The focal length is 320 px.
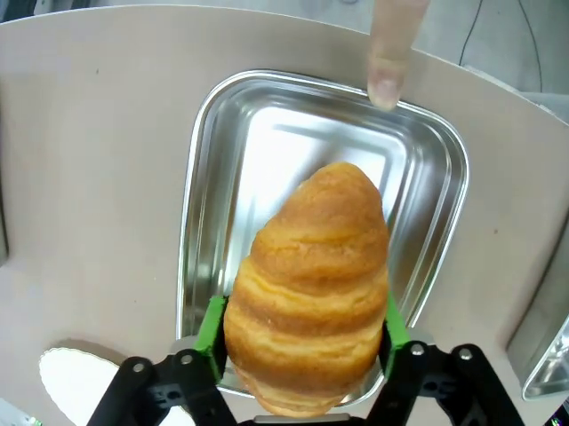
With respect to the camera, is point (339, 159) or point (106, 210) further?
point (106, 210)

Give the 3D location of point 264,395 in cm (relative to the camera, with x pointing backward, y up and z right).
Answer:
(-11.1, -6.8, -0.8)

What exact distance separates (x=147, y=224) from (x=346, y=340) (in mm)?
164

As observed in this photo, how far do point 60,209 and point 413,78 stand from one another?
27.0 centimetres

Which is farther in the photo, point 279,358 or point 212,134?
point 212,134

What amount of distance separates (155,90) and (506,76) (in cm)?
125.0

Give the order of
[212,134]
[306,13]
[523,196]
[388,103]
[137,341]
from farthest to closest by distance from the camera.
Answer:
[306,13] → [137,341] → [523,196] → [212,134] → [388,103]

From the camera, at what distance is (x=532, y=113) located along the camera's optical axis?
0.541ft

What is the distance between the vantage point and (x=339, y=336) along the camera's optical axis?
0.10 metres

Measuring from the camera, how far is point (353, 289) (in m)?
0.10

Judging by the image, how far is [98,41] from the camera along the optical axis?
0.546ft

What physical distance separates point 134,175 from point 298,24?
141 millimetres

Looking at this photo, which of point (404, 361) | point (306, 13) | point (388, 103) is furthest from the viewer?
point (306, 13)

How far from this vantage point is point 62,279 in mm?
234

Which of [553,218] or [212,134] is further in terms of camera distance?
[553,218]

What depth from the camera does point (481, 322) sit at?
8.72 inches

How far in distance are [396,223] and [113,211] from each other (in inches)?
7.62

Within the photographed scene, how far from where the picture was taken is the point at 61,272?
232 millimetres

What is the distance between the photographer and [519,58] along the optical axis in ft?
2.87

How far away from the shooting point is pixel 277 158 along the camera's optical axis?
0.19m

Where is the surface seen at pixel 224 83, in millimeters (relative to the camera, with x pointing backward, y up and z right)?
(-124, 57, -25)

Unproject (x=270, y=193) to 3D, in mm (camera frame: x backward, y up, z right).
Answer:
(-195, 16, -9)

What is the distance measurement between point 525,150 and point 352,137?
12.7 centimetres
